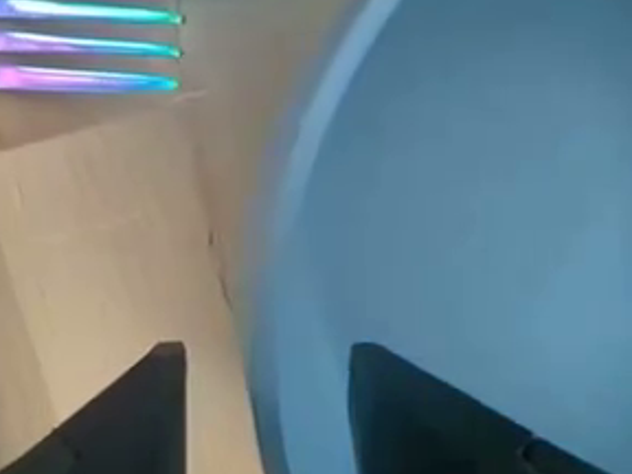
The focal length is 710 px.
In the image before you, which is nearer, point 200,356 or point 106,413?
point 106,413

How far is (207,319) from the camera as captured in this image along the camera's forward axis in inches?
6.33

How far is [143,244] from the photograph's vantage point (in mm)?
152

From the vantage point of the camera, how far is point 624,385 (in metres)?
0.17

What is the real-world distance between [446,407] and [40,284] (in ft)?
0.32

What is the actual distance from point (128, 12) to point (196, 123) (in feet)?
0.09

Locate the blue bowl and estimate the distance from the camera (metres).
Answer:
(595,209), 0.162 metres

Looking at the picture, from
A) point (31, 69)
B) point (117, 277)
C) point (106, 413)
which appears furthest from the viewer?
point (117, 277)

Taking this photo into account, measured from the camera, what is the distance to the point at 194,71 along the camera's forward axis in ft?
0.48

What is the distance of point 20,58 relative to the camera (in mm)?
130

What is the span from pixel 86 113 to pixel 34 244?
0.03 meters

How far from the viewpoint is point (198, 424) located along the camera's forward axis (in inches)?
6.48

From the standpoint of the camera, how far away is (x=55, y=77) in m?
0.13

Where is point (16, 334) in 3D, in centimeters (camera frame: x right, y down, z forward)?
(-6.5, 2.1, 14.4)

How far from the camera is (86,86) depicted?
0.437 ft

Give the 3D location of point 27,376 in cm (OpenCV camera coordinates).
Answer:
(-6.4, 3.1, 14.7)

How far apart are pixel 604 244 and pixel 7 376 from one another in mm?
134
